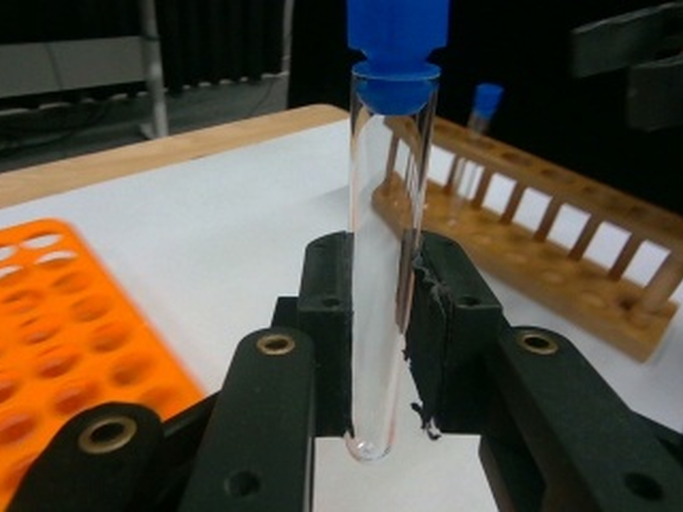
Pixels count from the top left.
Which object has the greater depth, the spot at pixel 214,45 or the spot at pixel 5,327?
The spot at pixel 214,45.
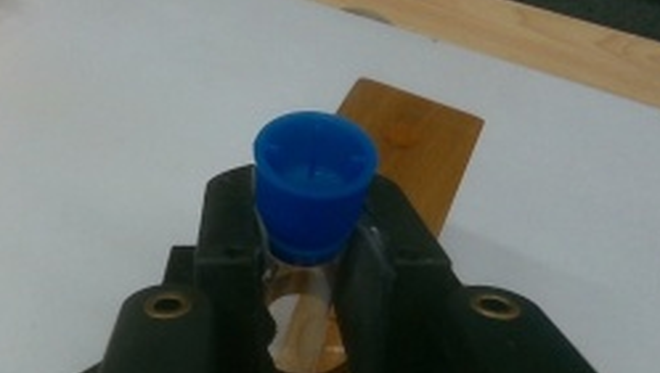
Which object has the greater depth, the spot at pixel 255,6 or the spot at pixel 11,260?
The spot at pixel 255,6.
